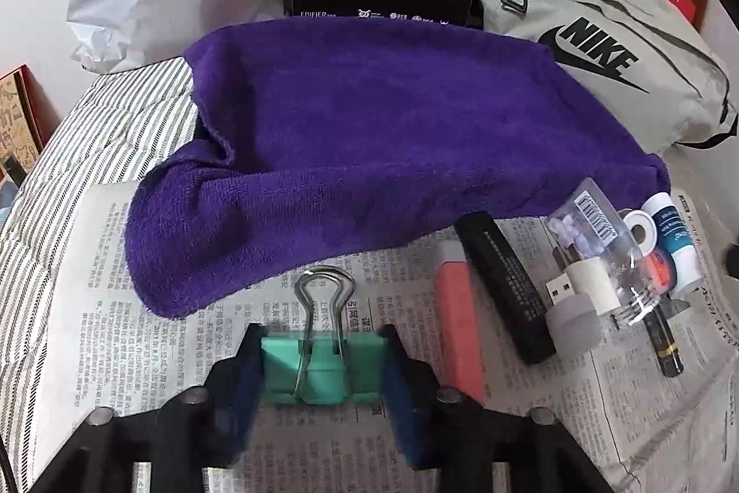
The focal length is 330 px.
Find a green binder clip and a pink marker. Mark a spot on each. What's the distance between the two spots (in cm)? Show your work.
Green binder clip: at (333, 367), depth: about 10.6 cm
Pink marker: at (460, 340), depth: about 11.1 cm
Offset across the image: about 4.8 cm
Depth offset = 11.1 - 10.6 = 0.5 cm
Distance = sqrt(offset across the image^2 + depth offset^2) = sqrt(4.8^2 + 0.5^2) = 4.8 cm
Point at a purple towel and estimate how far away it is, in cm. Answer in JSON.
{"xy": [354, 136], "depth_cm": 18.6}
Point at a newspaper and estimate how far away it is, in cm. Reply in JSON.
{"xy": [321, 492], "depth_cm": 9.1}
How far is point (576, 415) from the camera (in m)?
0.101
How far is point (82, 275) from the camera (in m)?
0.134
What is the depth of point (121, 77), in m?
0.261
